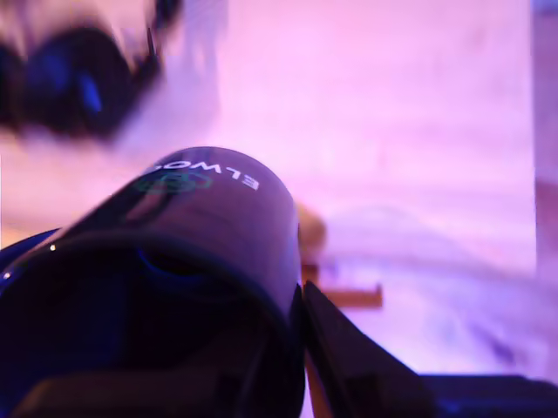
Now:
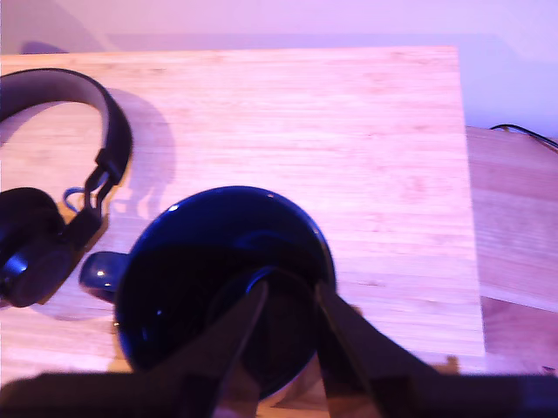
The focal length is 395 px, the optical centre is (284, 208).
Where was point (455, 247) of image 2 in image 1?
[511, 90]
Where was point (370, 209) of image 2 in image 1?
[427, 54]
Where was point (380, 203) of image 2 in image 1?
[437, 48]
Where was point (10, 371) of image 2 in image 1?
[79, 201]
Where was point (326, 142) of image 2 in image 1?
out of view
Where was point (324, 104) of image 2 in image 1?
out of view
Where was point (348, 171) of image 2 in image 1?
[405, 17]
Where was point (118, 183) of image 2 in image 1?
[169, 24]
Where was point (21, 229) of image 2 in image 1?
[87, 52]
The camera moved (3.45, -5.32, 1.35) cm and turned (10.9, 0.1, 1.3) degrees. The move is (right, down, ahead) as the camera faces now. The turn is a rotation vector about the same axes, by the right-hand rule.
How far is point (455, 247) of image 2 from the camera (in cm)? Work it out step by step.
In image 1: (511, 90)
Lens distortion: small
With the camera's turn undone = (511, 90) rotated by (-10.9, -0.1, -1.3) degrees = (500, 164)
Parallax in y = 164 − 247 = -83 px
Pixels from centre = 164 − 208 = -44 px
Depth = (focal length × move down − pixels from centre × move ahead) / parallax = (395 × (-5.32) − (-44) × 1.35) / (-83) = (-2101.4 − (-59.4)) / (-83) = -2042 / (-83) = 24.6 cm
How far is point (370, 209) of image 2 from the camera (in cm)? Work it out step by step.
In image 1: (427, 54)
Lens distortion: small
With the camera's turn undone = (427, 54) rotated by (-10.9, -0.1, -1.3) degrees = (416, 133)
Parallax in y = 133 − 209 = -76 px
Pixels from centre = 133 − 208 = -75 px
Depth = (focal length × move down − pixels from centre × move ahead) / parallax = (395 × (-5.32) − (-75) × 1.35) / (-76) = (-2101.4 − (-101.25)) / (-76) = -2000.15 / (-76) = 26.3 cm
